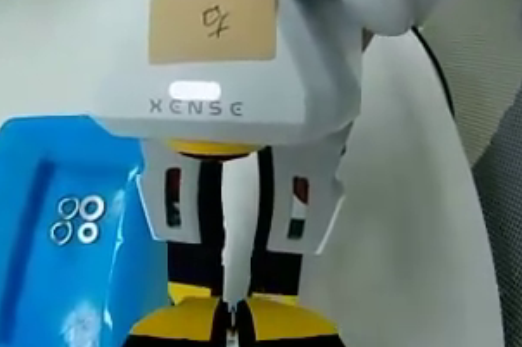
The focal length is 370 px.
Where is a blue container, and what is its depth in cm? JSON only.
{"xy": [40, 309], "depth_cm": 20.1}
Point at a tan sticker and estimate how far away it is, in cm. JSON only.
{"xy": [213, 21], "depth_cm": 6.8}
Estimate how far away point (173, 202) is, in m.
0.155
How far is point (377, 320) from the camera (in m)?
0.188
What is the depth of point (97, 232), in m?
0.234
